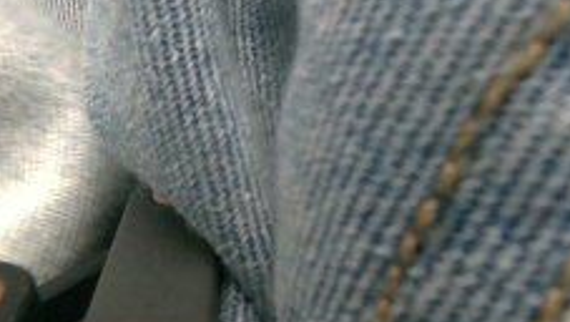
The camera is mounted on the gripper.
**Is point (234,225) less than 1 inch away from where the picture was taken? Reply YES or NO.**
NO.

**I'd like the distance from the camera to point (164,167). I need it in inches. A rough figure will do. Leave out the unit.**
3

**Checking: how far is point (192,162) from my camera right now, in inches? A rough figure will do. Leave out the unit.**
3

